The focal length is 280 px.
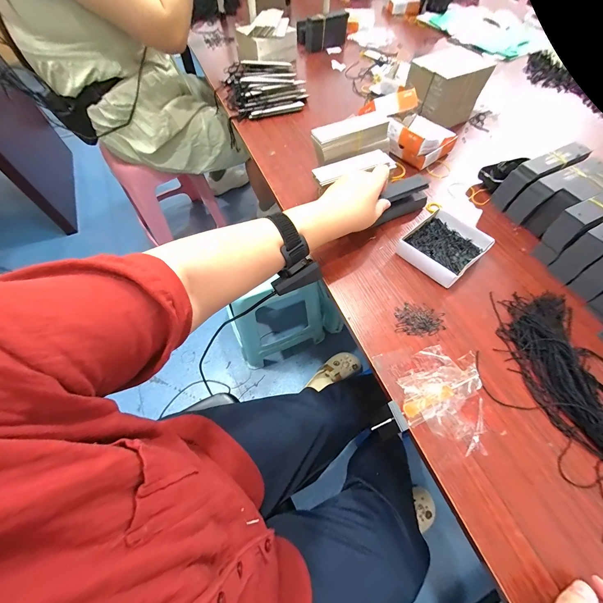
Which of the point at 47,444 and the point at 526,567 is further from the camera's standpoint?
the point at 526,567

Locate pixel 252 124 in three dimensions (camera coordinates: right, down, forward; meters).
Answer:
(-0.114, -0.416, 0.645)

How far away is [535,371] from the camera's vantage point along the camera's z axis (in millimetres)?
336

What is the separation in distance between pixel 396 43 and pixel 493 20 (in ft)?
1.332

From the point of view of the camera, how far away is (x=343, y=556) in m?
0.402

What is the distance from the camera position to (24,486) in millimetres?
134

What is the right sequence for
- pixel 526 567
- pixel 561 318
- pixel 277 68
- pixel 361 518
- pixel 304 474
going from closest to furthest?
1. pixel 526 567
2. pixel 561 318
3. pixel 361 518
4. pixel 304 474
5. pixel 277 68

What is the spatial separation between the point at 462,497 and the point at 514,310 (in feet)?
0.832

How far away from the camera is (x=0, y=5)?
1.890ft

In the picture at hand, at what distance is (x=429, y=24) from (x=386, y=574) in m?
1.469

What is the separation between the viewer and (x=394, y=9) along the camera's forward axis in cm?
99.5

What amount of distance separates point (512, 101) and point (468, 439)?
805mm

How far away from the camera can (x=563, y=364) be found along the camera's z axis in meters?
0.330

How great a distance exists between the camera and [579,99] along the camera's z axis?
70.5cm

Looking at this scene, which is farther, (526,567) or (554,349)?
(554,349)

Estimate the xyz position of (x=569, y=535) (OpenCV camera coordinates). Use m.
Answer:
(0.253, 0.222, 0.260)

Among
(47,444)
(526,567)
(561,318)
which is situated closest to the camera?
(47,444)

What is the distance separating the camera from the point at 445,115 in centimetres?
58.8

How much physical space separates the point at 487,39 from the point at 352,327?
1130mm

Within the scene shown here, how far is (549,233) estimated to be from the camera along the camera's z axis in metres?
0.406

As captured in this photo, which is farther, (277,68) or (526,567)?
(277,68)

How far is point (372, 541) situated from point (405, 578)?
0.055 metres

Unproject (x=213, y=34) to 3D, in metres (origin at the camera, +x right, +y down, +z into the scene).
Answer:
(-0.287, -0.875, 0.901)
